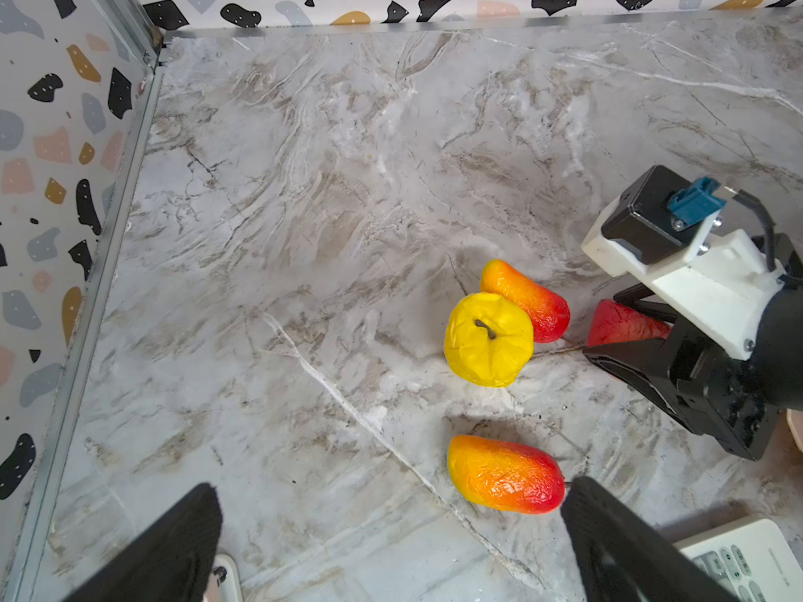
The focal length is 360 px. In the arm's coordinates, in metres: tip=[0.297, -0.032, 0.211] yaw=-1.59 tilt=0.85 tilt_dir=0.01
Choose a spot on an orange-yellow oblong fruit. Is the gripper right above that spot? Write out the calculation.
Orange-yellow oblong fruit: at (506, 477)
Where the gripper would land: (396, 471)
Gap right in the image ≈ 0.074 m
Gap up in the image ≈ -0.002 m
Image right, in the arm's axes = (cos(yaw), sin(yaw)) = (cos(-1.59), sin(-1.59)) = (-0.019, -1.000)
Image up, in the arm's axes = (-sin(yaw), cos(yaw)) = (1.000, -0.019)
Move = gap right × image right + gap up × image up = 0.074 × (-0.019, -1.000) + (-0.002) × (1.000, -0.019) = (-0.003, -0.074) m
New position = tip + move = (0.297, -0.032) + (-0.003, -0.074) = (0.294, -0.106) m
Distance to move = √((-0.003)² + (-0.074)²) = 0.074 m
Lined up (within 0.02 m)? 0.074 ≥ 0.02, so no
